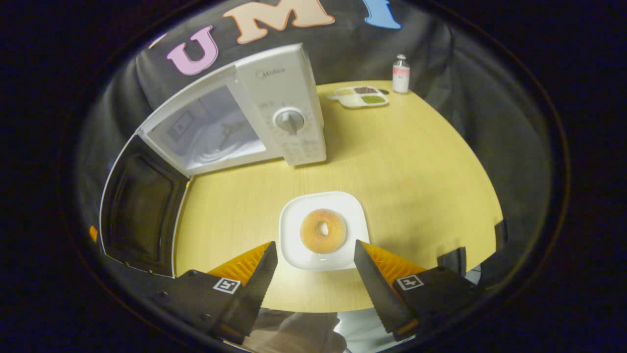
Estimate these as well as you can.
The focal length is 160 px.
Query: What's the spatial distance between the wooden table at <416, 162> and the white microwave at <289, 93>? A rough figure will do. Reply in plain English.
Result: 278 millimeters
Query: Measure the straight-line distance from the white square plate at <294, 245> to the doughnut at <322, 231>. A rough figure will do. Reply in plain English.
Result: Looks like 57 millimeters.
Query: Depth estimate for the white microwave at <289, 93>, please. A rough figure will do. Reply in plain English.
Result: 168 millimeters, roughly.
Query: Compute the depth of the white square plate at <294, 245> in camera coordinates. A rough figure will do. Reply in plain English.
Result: Estimated at 239 millimeters.
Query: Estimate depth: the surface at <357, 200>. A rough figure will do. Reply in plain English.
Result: Depth: 255 millimeters.
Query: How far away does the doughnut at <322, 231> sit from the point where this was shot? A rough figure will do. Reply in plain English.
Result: Roughly 233 millimeters from the viewpoint.
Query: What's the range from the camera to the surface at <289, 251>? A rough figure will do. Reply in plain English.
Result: It's roughly 235 millimeters from the lens.
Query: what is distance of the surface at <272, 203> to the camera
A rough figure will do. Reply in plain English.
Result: I'd estimate 294 millimeters.
